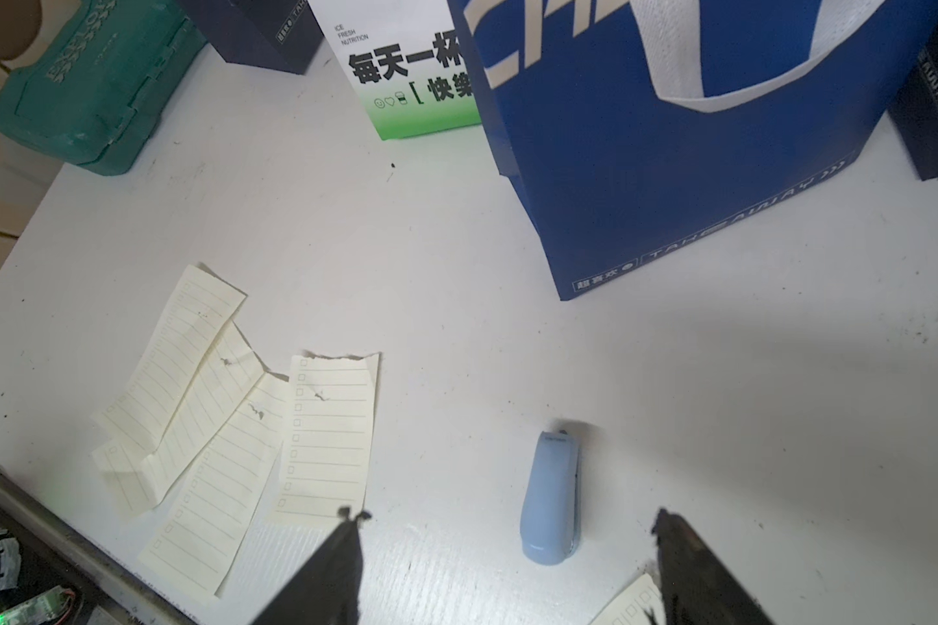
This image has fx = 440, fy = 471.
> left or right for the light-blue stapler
Right
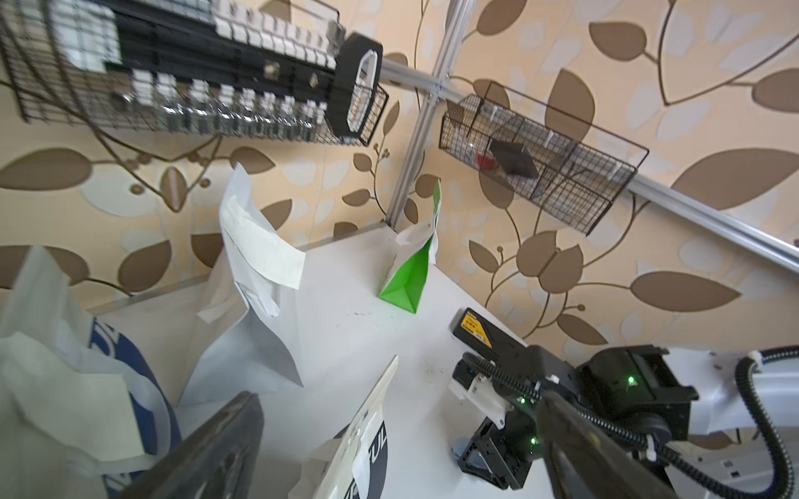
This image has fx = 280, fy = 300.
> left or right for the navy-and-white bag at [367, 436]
Left
